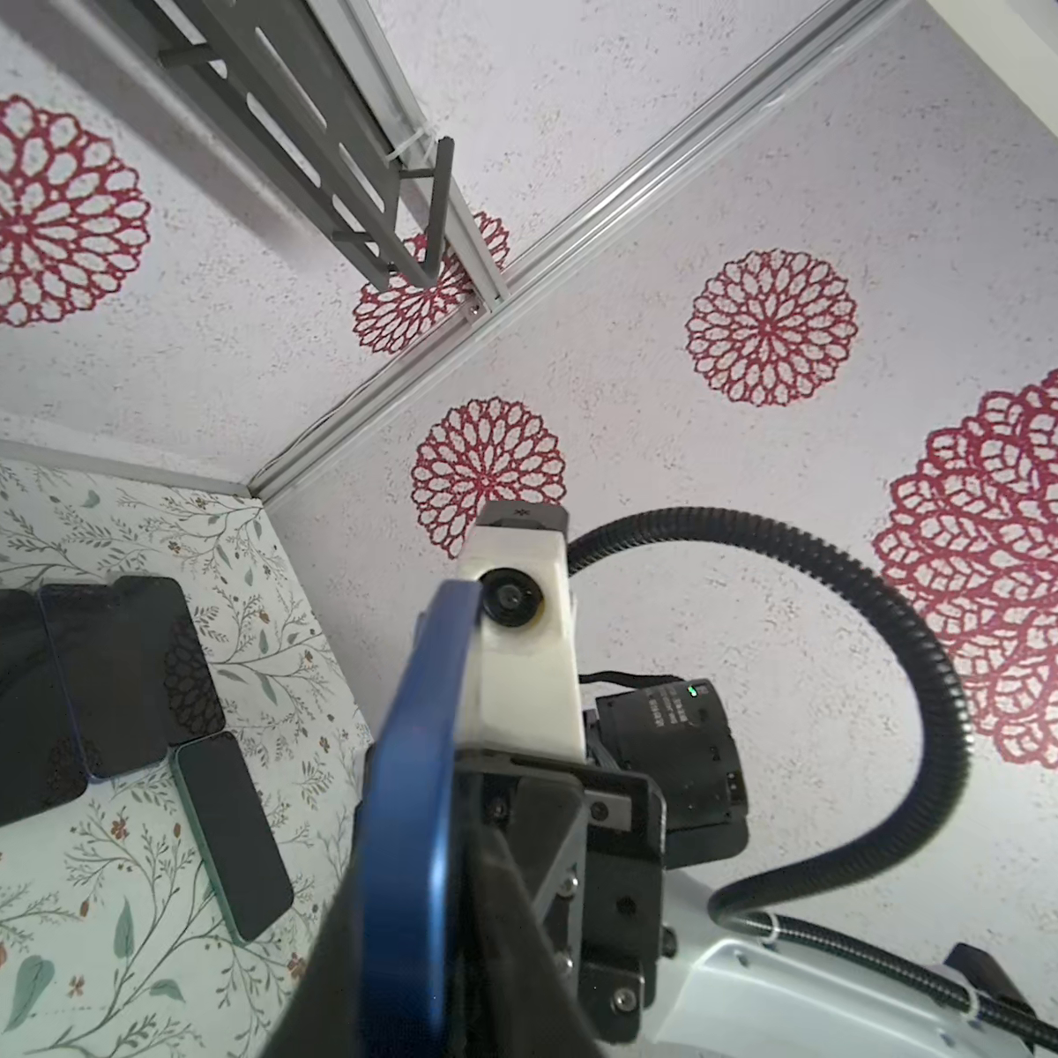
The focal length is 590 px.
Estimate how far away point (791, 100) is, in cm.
63.9
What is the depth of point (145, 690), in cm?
46.8
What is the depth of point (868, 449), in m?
0.616
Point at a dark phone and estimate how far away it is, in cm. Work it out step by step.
Location: (92, 637)
Opposite edges: (77, 583), (131, 771)
Size in the image = sqrt((131 - 77)^2 + (771 - 583)^2) = 196 px
Real size: about 14.4 cm
Distance = focal length * real size / size in the image = 590 * 14.4 / 196 = 43.3 cm
